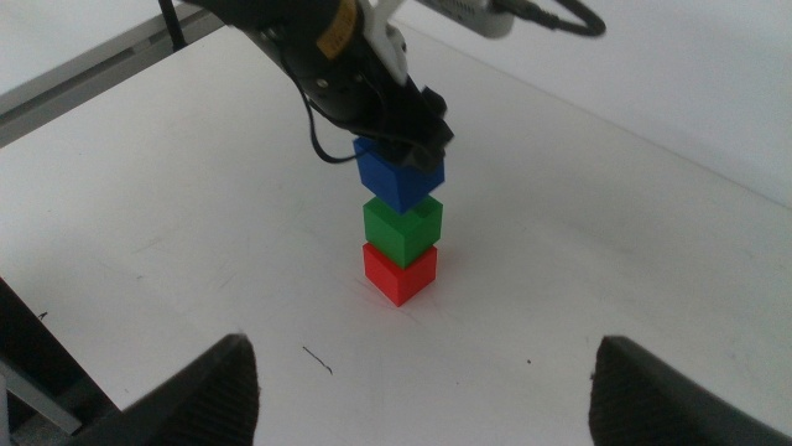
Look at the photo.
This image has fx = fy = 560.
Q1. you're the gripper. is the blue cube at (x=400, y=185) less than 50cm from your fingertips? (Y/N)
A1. Y

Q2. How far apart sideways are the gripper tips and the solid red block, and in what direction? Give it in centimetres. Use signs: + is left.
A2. +0.2

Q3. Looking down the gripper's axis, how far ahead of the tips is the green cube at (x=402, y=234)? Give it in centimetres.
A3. 32.9

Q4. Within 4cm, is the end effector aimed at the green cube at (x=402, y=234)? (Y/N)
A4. N

